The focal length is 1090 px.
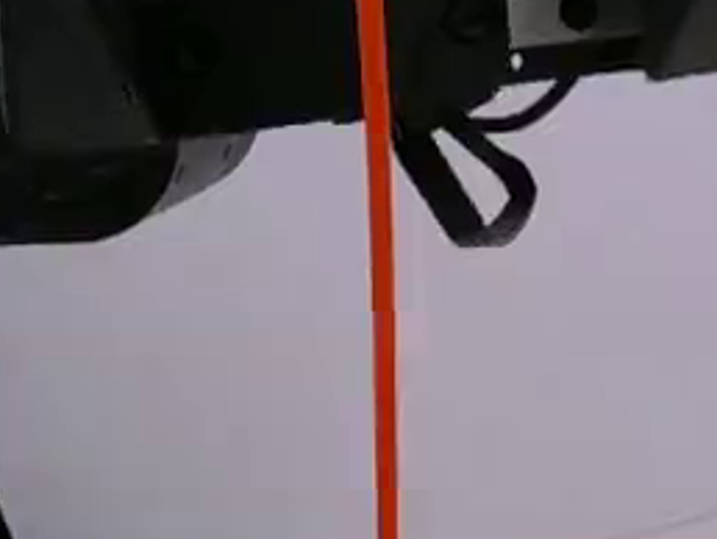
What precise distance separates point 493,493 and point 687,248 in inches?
9.49

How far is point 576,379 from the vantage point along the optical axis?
0.840 m

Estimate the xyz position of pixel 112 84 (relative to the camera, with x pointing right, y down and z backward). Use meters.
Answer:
(-0.030, -0.022, -0.138)

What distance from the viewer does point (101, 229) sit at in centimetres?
25.4

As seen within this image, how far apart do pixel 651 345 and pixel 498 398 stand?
124mm

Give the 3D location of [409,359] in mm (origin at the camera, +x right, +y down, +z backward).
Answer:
(40, 70, -838)

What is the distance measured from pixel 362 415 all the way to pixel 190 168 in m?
0.611

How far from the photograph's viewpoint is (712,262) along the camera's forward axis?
82.7 cm

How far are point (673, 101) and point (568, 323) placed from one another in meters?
0.178

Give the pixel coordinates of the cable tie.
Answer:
(384, 345)

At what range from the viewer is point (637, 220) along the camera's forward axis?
821 mm

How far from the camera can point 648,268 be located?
0.826 m

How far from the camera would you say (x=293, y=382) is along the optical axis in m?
0.841

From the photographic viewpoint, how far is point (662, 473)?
853mm

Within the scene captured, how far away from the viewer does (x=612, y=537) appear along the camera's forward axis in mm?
862
